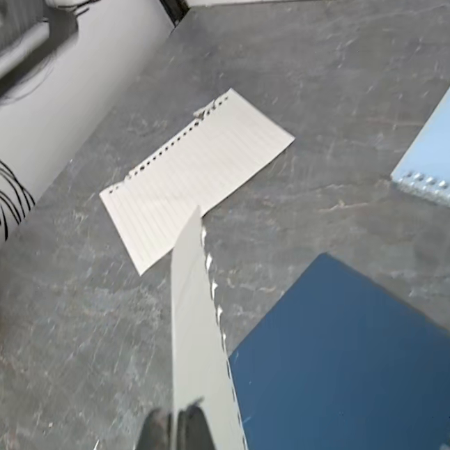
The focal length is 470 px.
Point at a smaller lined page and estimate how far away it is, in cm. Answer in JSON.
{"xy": [232, 141], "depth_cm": 52.9}
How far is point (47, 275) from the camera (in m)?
0.556
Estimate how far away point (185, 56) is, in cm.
70.6
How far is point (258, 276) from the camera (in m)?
0.407
